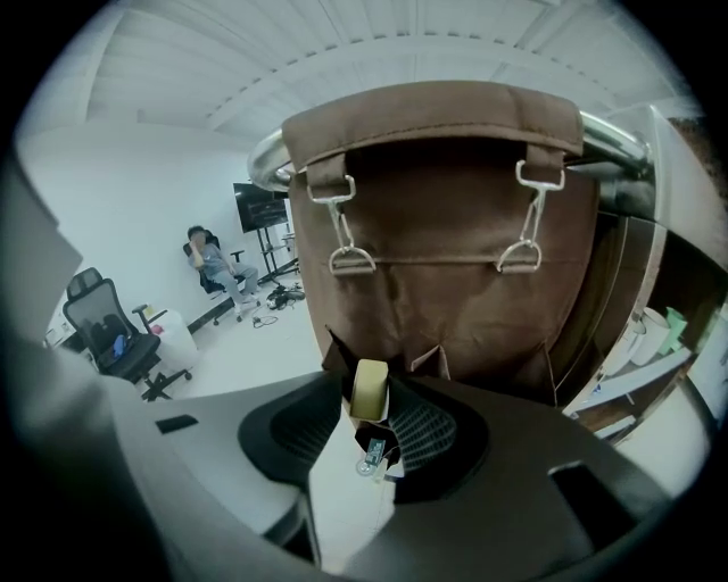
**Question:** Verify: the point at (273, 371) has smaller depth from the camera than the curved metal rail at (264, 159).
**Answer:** no

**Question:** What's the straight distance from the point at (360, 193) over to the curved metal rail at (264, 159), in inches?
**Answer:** 3 inches

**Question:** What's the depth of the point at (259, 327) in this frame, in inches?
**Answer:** 76 inches

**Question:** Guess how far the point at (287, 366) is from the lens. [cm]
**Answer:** 142 centimetres

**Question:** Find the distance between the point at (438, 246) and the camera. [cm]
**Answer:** 10 centimetres

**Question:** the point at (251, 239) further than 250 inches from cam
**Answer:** no

